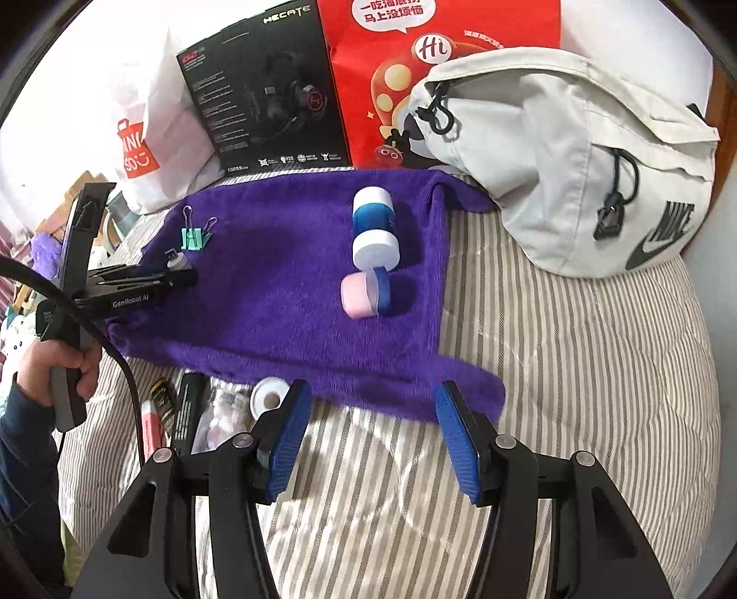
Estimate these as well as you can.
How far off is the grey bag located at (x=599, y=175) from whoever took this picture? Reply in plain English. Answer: The distance between the lens and the grey bag located at (x=599, y=175) is 12.2 cm.
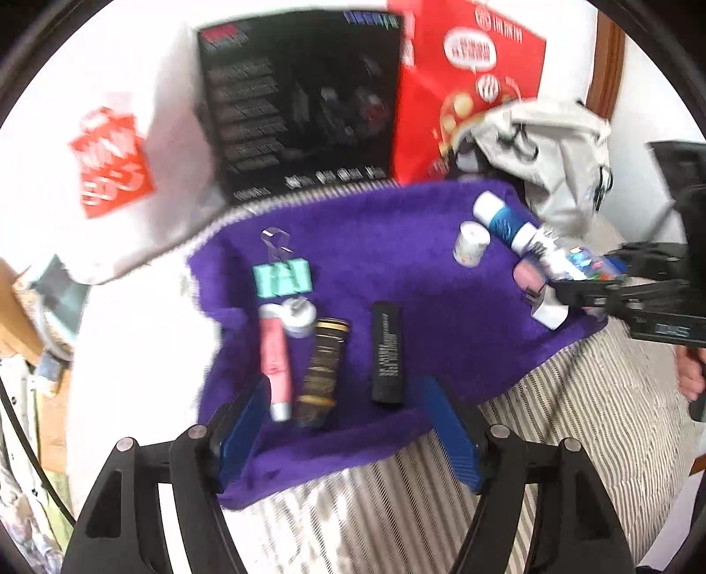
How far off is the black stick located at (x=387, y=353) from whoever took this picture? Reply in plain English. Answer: The distance between the lens and the black stick located at (x=387, y=353) is 18.0 cm.
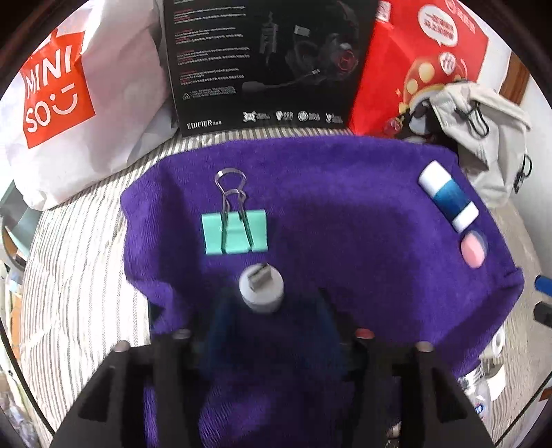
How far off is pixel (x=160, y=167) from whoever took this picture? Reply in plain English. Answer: The distance between the lens and pixel (x=160, y=167) is 13.6 cm.
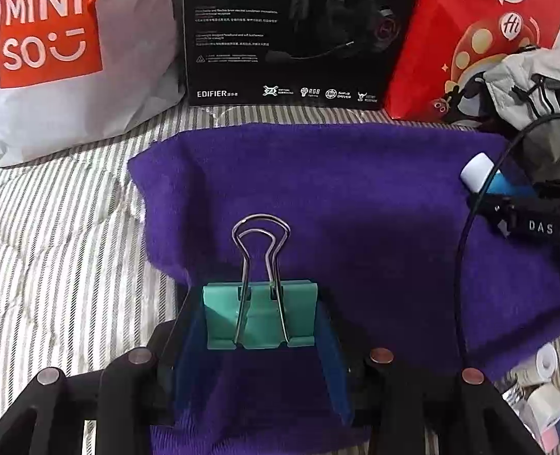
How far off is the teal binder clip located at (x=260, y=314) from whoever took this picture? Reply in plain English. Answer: The distance between the lens and the teal binder clip located at (x=260, y=314) is 11.1 cm.
